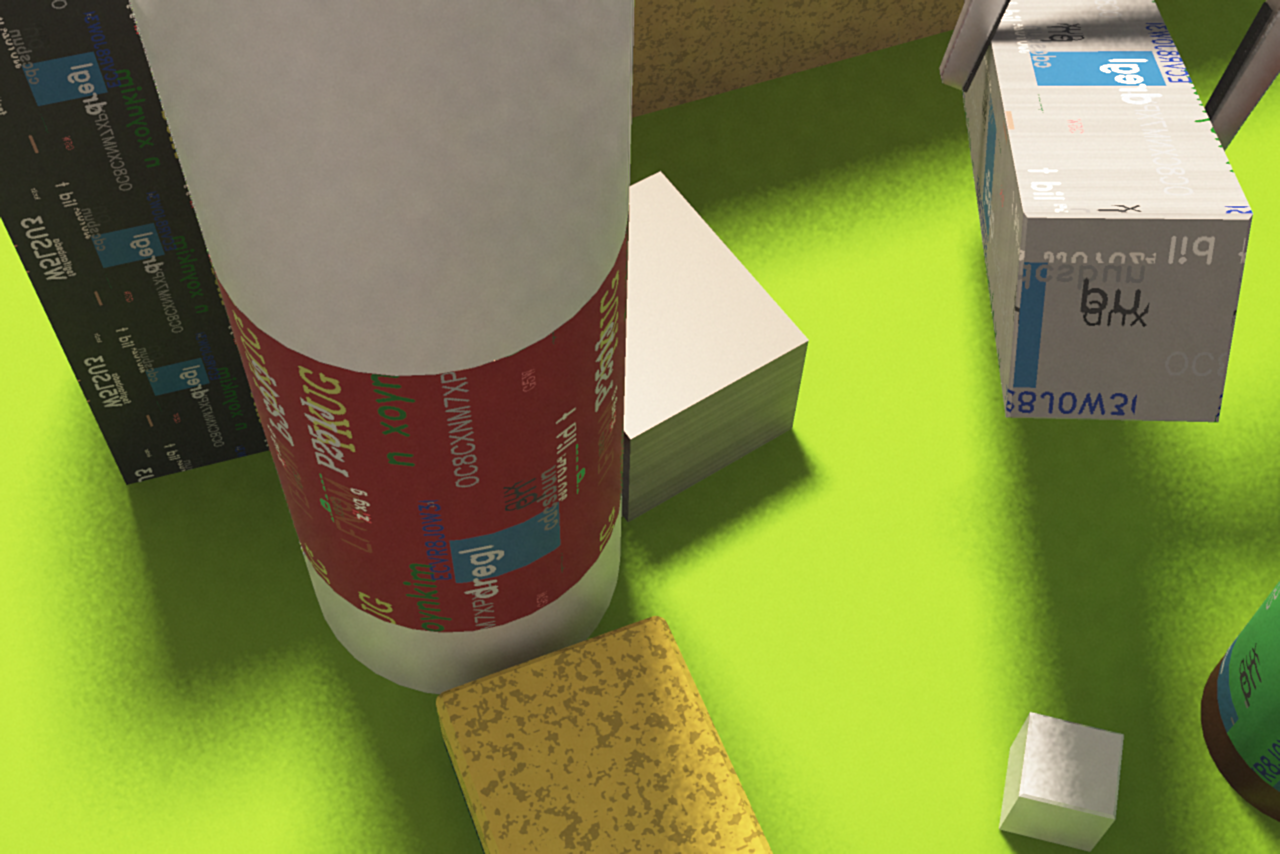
Check whether the distance from the camera to the box at (1103, 217) is below 700 mm. Reply YES or NO. YES
Check whether the distance from the camera to the block at (1062, 782) is below 200 mm. Reply YES or NO. NO
Check whether the distance from the camera to the spot at (301, 652) is below 200 mm. Reply YES or NO. NO
Check whether the distance from the camera to the spot at (882, 783) is below 300 mm. Reply YES or NO. NO
Check whether the distance from the camera to the spot at (989, 225) is below 300 mm. Reply YES or NO. NO
Check whether the distance from the camera to the spot at (985, 156) is below 600 mm. Reply YES or NO. YES
From where this photo was taken, how far away is the spot at (575, 717) (millimeters)? Reply in plain English. Somewhere near 418 mm.
